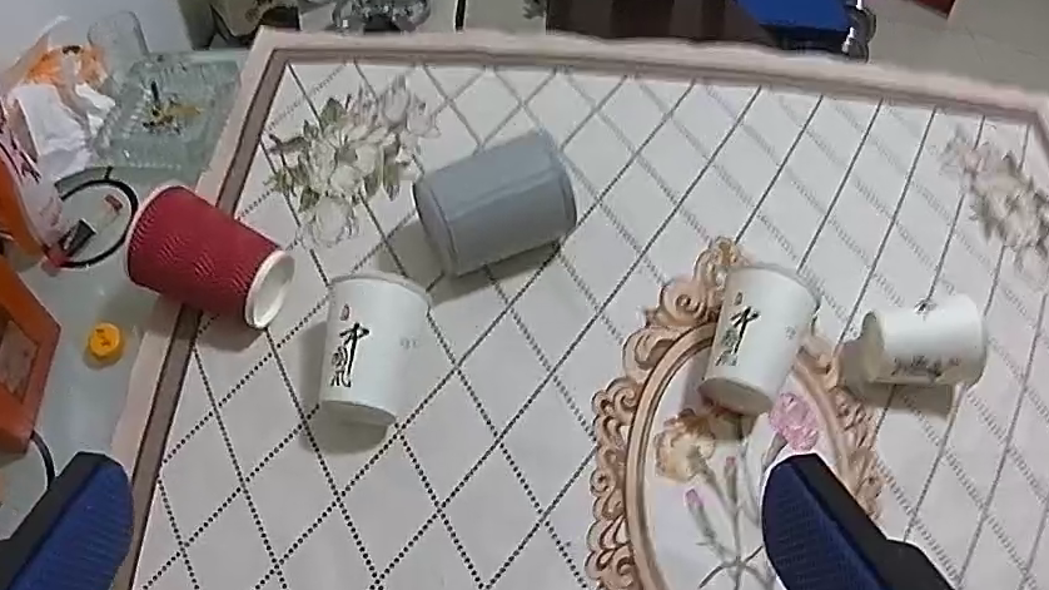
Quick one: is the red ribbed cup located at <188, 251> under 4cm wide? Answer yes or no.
no
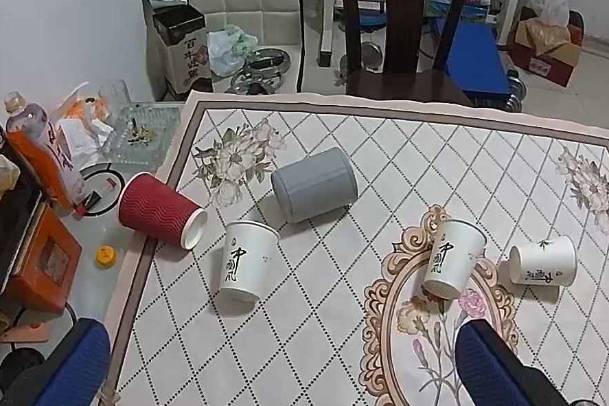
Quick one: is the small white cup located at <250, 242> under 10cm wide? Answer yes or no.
yes
